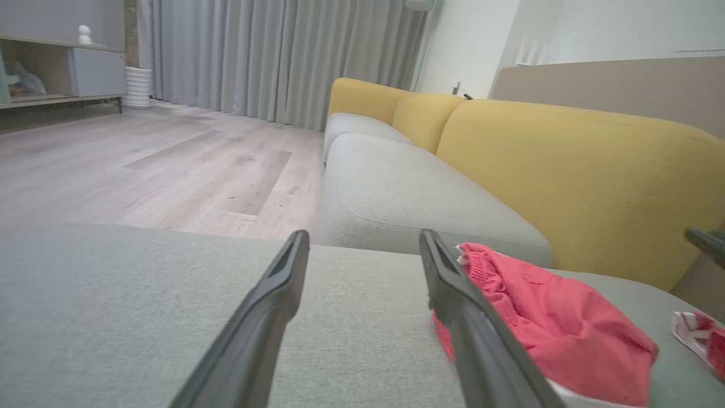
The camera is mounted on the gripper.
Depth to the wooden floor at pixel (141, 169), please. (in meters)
1.341 meters
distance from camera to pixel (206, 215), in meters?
1.082 meters
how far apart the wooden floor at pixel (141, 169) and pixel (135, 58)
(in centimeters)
184.4 centimeters
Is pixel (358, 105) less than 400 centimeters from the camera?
Yes
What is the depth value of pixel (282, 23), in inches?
116.9 inches
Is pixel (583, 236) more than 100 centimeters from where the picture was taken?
No
